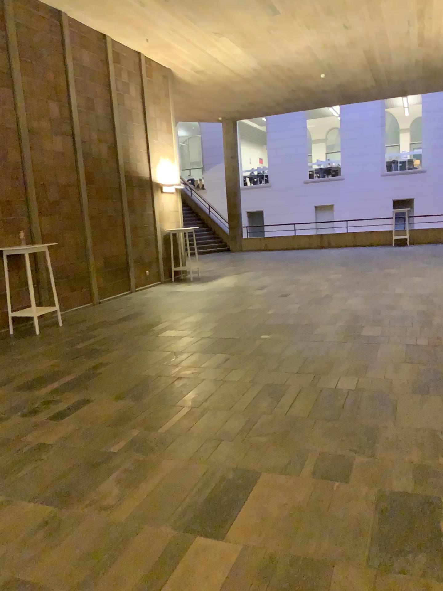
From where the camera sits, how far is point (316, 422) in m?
3.27

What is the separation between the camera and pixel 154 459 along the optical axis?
291 cm

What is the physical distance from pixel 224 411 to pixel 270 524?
134cm

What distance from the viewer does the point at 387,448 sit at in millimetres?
2861

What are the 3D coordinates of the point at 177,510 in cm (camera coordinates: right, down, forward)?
(-21, 108, 240)

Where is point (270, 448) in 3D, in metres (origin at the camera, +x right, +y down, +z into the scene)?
(0.30, 0.96, 2.96)

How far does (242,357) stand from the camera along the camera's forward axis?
15.7 feet

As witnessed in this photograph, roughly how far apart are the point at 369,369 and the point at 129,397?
2036 mm

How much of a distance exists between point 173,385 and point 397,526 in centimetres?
232

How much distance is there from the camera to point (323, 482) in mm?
2553

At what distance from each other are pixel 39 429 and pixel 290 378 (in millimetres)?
2003

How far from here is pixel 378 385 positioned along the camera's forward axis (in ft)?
12.6

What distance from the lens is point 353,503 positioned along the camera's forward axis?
236cm

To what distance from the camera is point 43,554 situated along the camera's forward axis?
2143 millimetres

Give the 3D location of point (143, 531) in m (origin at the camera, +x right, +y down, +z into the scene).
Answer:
(-0.36, 1.11, 2.26)

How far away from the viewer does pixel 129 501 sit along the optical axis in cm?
250
